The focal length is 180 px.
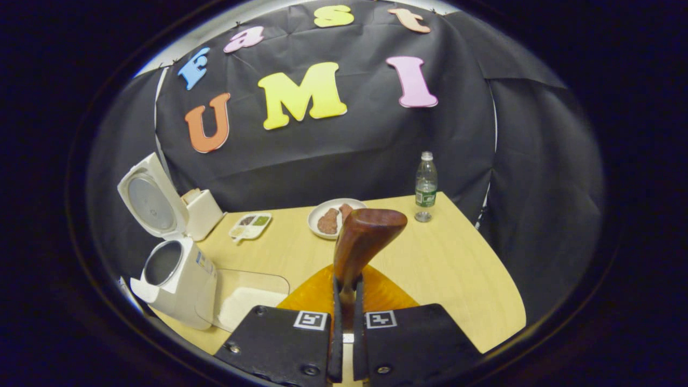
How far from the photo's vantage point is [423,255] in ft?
1.215

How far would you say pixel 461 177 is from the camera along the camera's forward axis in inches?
28.11

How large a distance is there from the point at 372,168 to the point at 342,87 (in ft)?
1.360

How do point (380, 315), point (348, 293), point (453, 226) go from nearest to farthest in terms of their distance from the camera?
1. point (380, 315)
2. point (348, 293)
3. point (453, 226)

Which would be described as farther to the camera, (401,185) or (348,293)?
(401,185)

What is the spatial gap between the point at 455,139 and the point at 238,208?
111.0 cm

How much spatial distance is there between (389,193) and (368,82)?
56.1 centimetres

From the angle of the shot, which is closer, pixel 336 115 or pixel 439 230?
pixel 439 230

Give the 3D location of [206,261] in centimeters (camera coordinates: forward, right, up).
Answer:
(31.1, -35.7, -19.7)

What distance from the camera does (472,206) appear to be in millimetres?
779

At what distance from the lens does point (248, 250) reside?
465mm

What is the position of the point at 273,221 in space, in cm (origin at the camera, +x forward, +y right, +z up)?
(61.5, -26.9, -11.7)

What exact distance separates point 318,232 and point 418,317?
1.536 ft

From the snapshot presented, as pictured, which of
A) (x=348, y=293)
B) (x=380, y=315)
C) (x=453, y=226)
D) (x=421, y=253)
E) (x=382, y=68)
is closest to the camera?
(x=380, y=315)

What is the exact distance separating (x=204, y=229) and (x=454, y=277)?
862 mm

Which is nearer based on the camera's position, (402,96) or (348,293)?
(348,293)

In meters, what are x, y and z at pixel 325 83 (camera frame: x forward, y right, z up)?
(0.577, -0.076, 0.514)

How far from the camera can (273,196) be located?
0.760 metres

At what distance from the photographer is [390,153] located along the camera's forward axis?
688 mm

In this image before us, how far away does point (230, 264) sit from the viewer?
1.325 feet

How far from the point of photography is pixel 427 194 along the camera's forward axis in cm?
43.8

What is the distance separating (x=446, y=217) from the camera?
0.481 m

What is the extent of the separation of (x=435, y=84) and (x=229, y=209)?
1195mm
